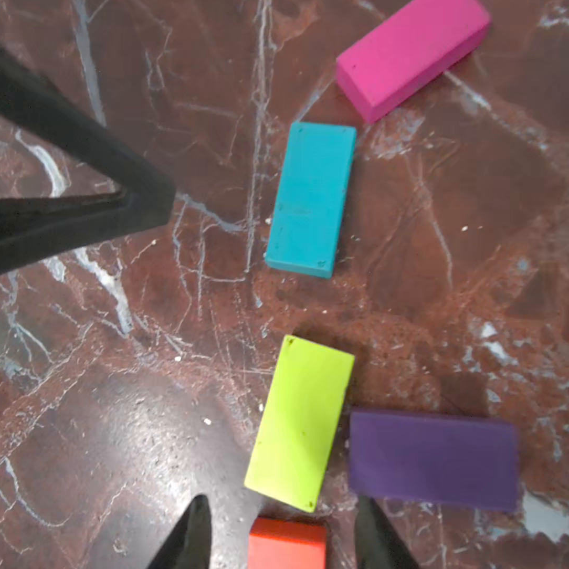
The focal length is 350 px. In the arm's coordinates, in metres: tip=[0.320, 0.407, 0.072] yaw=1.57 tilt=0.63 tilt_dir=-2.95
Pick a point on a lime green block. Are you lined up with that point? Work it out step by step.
Lime green block: pixel (293, 444)
Going straight down, the gripper lands at: (298, 464)
Gap right in the image ≈ -0.002 m
Gap up in the image ≈ 0.007 m
Image right, in the arm's axes = (cos(yaw), sin(yaw)) = (cos(1.57), sin(1.57)) = (0.001, 1.000)
Image up, in the arm's axes = (-sin(yaw), cos(yaw)) = (-1.000, 0.001)
Move = gap right × image right + gap up × image up = -0.002 × (0.001, 1.000) + 0.007 × (-1.000, 0.001) = (-0.007, -0.002) m
New position = tip + move = (0.320, 0.407) + (-0.007, -0.002) = (0.313, 0.405) m
Length of the move = √((-0.007)² + (-0.002)²) = 0.007 m
Lined up (within 0.02 m)? 0.007 < 0.02, so yes
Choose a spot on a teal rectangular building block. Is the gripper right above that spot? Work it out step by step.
Teal rectangular building block: pixel (321, 145)
Going straight down, the gripper lands at: (298, 464)
Gap right in the image ≈ 0.010 m
Gap up in the image ≈ 0.125 m
Image right, in the arm's axes = (cos(yaw), sin(yaw)) = (cos(1.57), sin(1.57)) = (0.001, 1.000)
Image up, in the arm's axes = (-sin(yaw), cos(yaw)) = (-1.000, 0.001)
Move = gap right × image right + gap up × image up = 0.010 × (0.001, 1.000) + 0.125 × (-1.000, 0.001) = (-0.125, 0.010) m
New position = tip + move = (0.320, 0.407) + (-0.125, 0.010) = (0.195, 0.417) m
Length of the move = √((-0.125)² + 0.010²) = 0.125 m
Lined up (within 0.02 m)? 0.125 ≥ 0.02, so no
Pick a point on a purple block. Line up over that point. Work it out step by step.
Purple block: pixel (447, 460)
Going straight down, the gripper lands at: (298, 464)
Gap right in the image ≈ 0.056 m
Gap up in the image ≈ 0.004 m
Image right, in the arm's axes = (cos(yaw), sin(yaw)) = (cos(1.57), sin(1.57)) = (0.001, 1.000)
Image up, in the arm's axes = (-sin(yaw), cos(yaw)) = (-1.000, 0.001)
Move = gap right × image right + gap up × image up = 0.056 × (0.001, 1.000) + 0.004 × (-1.000, 0.001) = (-0.004, 0.056) m
New position = tip + move = (0.320, 0.407) + (-0.004, 0.056) = (0.316, 0.463) m
Length of the move = √((-0.004)² + 0.056²) = 0.056 m
Already lined up (within 0.02 m)? 0.056 ≥ 0.02, so no
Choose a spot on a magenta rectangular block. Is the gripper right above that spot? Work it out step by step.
Magenta rectangular block: pixel (436, 29)
Going straight down, the gripper lands at: (298, 464)
Gap right in the image ≈ 0.060 m
Gap up in the image ≈ 0.171 m
Image right, in the arm's axes = (cos(yaw), sin(yaw)) = (cos(1.57), sin(1.57)) = (0.001, 1.000)
Image up, in the arm's axes = (-sin(yaw), cos(yaw)) = (-1.000, 0.001)
Move = gap right × image right + gap up × image up = 0.060 × (0.001, 1.000) + 0.171 × (-1.000, 0.001) = (-0.171, 0.060) m
New position = tip + move = (0.320, 0.407) + (-0.171, 0.060) = (0.149, 0.467) m
Length of the move = √((-0.171)² + 0.060²) = 0.181 m
Lined up (within 0.02 m)? 0.181 ≥ 0.02, so no
